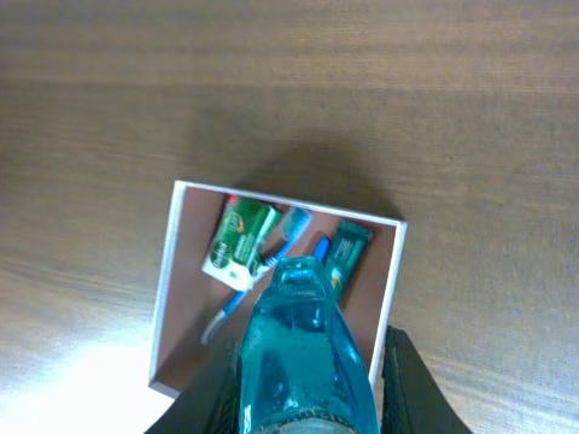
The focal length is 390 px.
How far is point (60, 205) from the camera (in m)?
0.513
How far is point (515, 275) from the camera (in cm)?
33.2
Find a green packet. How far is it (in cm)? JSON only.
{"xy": [249, 217], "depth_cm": 37.9}
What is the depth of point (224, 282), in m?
0.385
